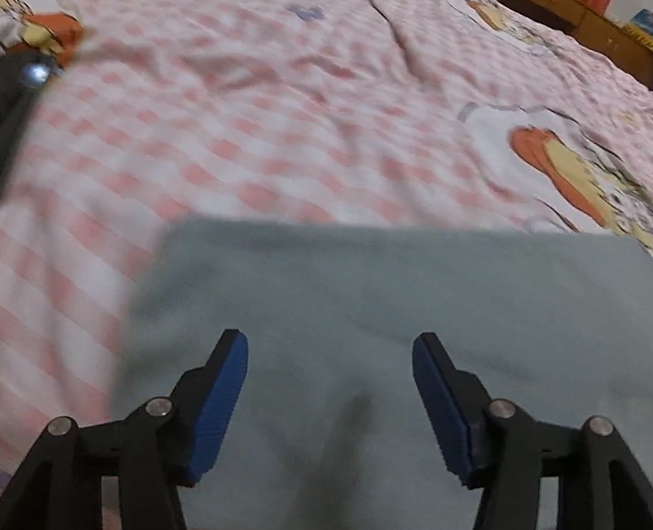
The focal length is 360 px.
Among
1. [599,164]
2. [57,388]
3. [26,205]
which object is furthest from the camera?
[599,164]

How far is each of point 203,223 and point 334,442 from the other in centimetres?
11.7

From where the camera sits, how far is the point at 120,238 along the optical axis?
150 mm

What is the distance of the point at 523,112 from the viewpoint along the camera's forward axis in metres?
0.38

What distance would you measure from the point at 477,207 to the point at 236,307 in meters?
0.17

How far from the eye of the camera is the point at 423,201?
207mm

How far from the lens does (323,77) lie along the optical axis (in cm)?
31.9

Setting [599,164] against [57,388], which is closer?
[57,388]

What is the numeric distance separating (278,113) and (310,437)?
223 mm

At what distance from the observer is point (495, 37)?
0.53 meters

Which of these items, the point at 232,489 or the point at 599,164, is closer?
the point at 232,489

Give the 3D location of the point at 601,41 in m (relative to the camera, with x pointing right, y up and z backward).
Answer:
(1.876, 1.482, -1.492)

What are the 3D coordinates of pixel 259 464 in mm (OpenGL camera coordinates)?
(-28, -84, -130)

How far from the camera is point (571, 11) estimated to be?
57.23 inches

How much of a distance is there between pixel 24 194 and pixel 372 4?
57.7cm

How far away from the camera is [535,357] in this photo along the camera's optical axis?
0.16 meters

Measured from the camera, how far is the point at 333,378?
0.483 feet

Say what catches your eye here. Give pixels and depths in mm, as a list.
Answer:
- bed [284, 128]: 243 mm
